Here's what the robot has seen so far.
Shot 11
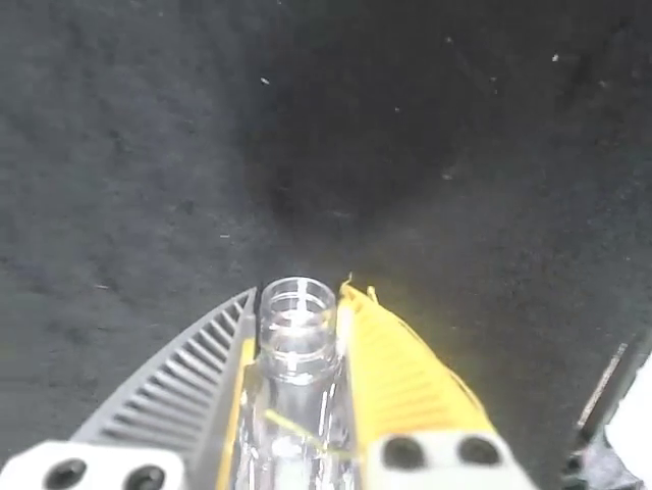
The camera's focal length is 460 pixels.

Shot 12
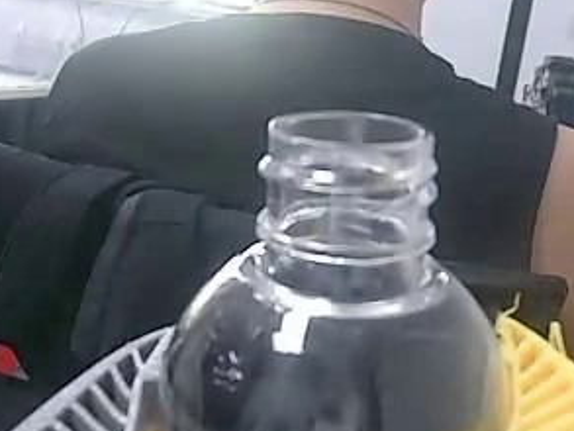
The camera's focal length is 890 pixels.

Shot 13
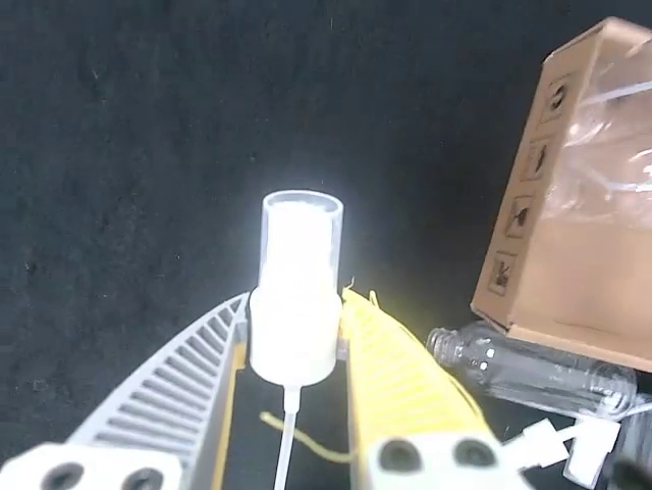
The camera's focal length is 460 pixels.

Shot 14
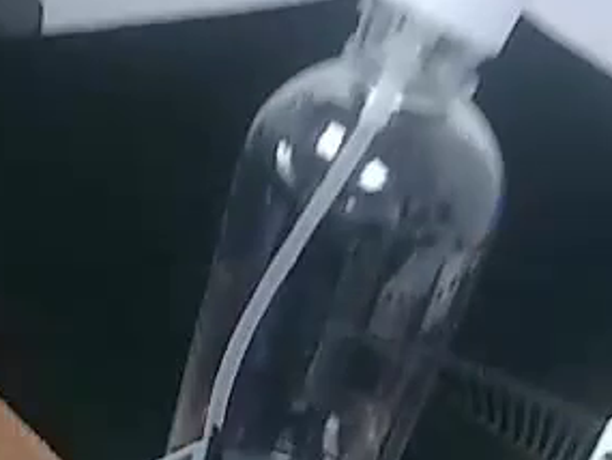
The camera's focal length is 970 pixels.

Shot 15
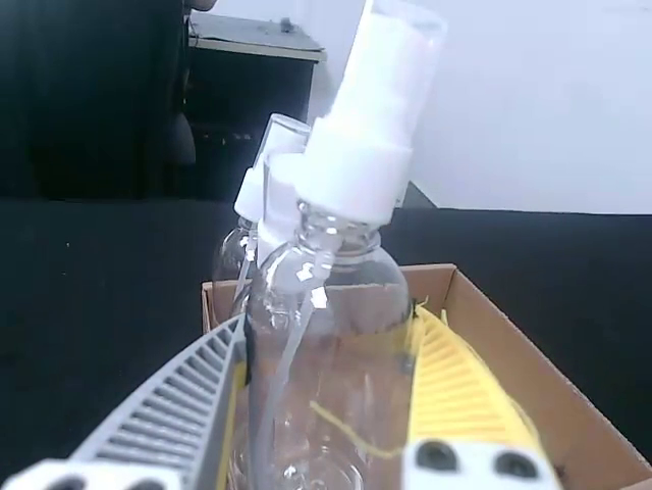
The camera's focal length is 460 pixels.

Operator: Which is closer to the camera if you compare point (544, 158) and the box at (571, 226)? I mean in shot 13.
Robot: Point (544, 158)
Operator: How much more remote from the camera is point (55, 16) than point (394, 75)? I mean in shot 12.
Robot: 1851 millimeters
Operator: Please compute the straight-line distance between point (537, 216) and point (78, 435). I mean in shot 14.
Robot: 276 millimeters
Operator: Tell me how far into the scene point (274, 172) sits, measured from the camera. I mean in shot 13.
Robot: 266 millimeters
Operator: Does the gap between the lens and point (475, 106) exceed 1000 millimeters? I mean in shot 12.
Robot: No
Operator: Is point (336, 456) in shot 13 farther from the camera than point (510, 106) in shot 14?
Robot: No
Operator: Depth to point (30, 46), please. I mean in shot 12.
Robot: 2525 millimeters
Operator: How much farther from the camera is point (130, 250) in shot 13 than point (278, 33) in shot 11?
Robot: 142 millimeters
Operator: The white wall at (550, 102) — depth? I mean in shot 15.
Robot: 893 millimeters
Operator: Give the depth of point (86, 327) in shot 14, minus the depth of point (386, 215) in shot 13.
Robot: 118 millimeters
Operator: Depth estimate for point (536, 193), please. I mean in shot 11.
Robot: 144 millimeters
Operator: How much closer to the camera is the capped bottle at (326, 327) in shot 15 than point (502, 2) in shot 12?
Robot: 2043 millimeters
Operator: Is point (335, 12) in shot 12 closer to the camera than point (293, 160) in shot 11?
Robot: No
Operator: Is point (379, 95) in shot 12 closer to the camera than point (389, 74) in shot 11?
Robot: No
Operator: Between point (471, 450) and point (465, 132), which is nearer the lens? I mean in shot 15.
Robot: Point (471, 450)
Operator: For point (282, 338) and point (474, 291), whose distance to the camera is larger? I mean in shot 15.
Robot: Point (474, 291)
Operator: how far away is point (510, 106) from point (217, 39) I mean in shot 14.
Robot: 181 millimeters
